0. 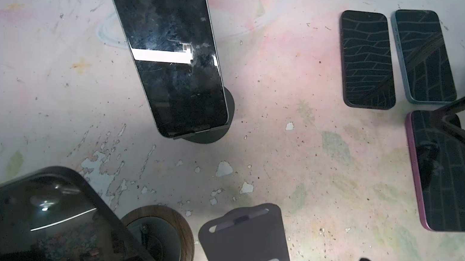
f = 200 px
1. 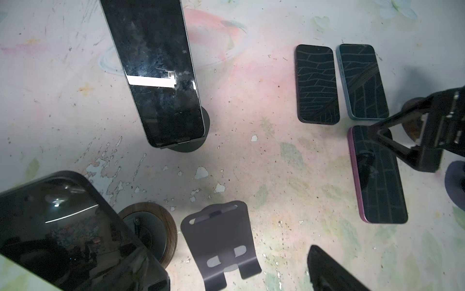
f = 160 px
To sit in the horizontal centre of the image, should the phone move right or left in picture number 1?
Left.
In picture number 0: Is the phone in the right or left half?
Right.
